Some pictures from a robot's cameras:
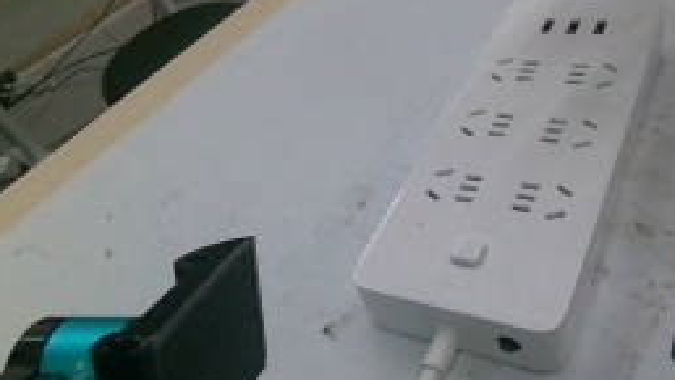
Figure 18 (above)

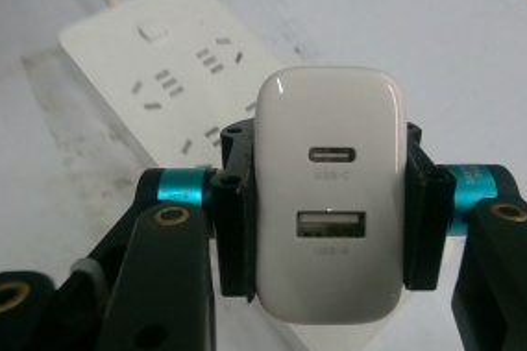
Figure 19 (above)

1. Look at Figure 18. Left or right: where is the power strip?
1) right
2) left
1) right
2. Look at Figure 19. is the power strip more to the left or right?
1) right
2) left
2) left
